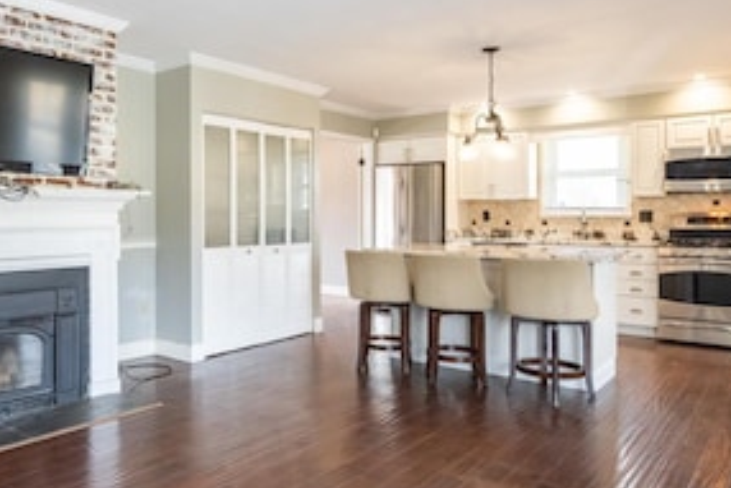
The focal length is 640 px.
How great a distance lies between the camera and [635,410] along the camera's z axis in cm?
468

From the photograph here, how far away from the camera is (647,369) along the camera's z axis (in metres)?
5.92

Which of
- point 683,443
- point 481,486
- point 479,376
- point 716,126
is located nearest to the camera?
point 481,486

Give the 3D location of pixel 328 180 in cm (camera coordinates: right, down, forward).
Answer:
(-69, -106, 1029)

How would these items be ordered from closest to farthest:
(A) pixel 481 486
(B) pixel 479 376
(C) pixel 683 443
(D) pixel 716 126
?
(A) pixel 481 486
(C) pixel 683 443
(B) pixel 479 376
(D) pixel 716 126

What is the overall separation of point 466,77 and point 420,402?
352 centimetres

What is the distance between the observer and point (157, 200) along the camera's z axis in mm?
5610

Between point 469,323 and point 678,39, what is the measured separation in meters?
2.78

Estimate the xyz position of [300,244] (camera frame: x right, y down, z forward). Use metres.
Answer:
(-0.74, -0.02, 6.72)

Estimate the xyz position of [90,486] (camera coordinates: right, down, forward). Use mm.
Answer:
(-1315, 1137, 2944)

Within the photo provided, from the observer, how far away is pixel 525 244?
7.86 m

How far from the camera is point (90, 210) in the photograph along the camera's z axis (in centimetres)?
416

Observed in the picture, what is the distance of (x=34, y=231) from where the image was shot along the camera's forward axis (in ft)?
12.6

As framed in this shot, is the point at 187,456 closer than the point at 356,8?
Yes

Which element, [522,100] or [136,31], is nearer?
[136,31]

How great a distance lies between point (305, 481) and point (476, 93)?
5.44 m

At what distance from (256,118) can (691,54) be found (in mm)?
3839

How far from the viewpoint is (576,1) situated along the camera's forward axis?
4381 millimetres

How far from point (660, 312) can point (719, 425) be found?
9.67ft

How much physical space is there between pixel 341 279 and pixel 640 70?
553cm

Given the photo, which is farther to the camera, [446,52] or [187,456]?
[446,52]

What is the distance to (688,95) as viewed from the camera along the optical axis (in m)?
7.29

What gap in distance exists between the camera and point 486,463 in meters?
3.56
